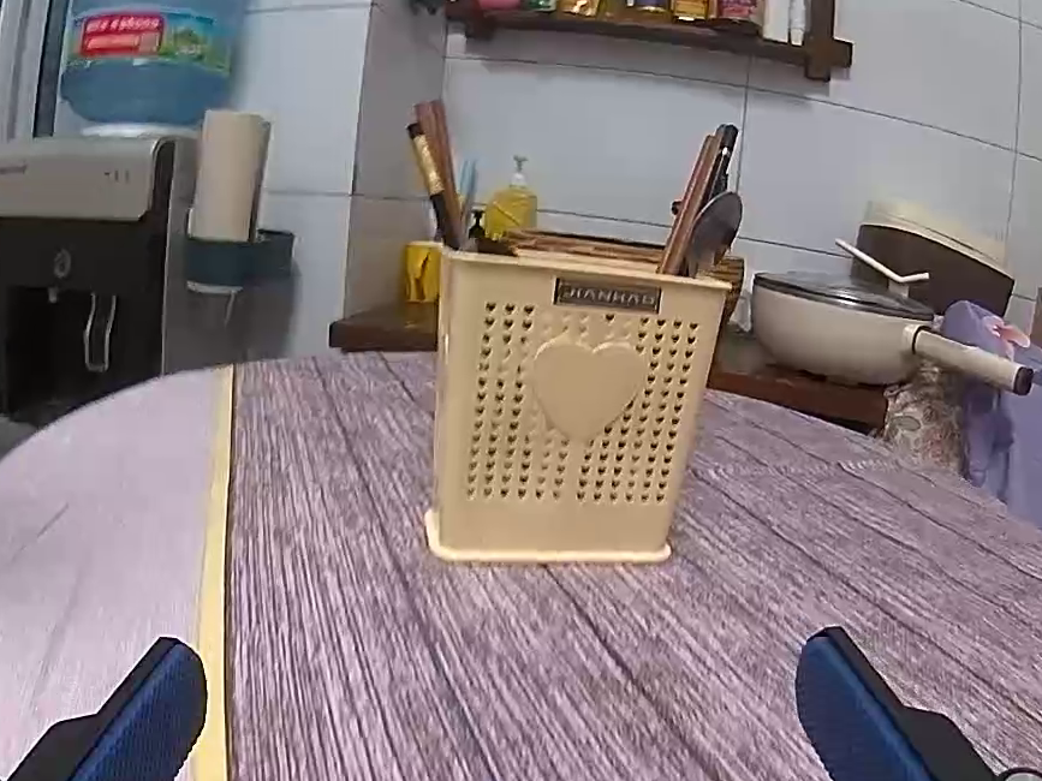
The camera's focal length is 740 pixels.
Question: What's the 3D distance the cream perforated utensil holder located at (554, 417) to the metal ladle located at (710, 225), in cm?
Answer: ~15.8 centimeters

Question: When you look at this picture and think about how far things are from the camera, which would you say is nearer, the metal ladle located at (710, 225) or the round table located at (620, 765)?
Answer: The round table

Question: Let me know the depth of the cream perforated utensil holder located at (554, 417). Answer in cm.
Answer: ~35.7 centimeters

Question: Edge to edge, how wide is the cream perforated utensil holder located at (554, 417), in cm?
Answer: ~13.2 centimeters

